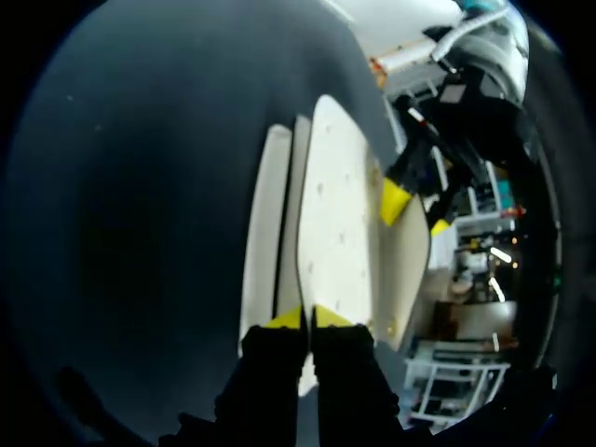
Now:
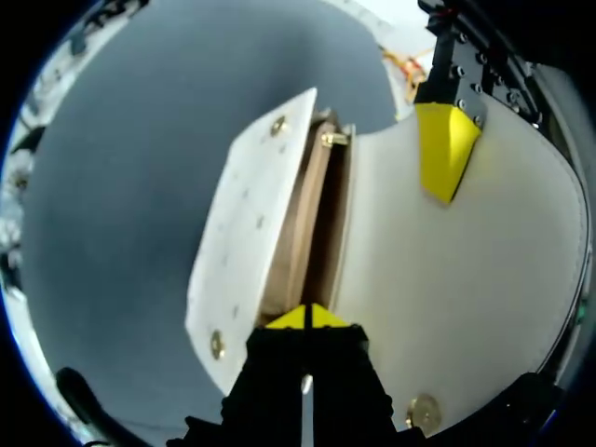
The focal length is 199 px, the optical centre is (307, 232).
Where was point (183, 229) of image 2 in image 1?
[221, 236]
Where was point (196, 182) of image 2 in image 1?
[232, 169]
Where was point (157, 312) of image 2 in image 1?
[196, 366]
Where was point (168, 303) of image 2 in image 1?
[210, 349]
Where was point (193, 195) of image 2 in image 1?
[230, 185]
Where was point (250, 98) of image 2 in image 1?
[278, 78]
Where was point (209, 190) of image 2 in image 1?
[250, 180]
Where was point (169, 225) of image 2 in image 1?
[199, 232]
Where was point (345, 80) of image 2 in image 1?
[347, 77]
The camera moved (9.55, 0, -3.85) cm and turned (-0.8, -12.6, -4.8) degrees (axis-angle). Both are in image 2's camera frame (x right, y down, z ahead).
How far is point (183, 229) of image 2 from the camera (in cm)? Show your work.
In image 1: (221, 236)
Lens distortion: too large to triangulate
Estimated depth ≈ 17.2 cm
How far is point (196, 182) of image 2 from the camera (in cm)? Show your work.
In image 1: (232, 169)
Lens distortion: too large to triangulate
Estimated depth ≈ 18.0 cm
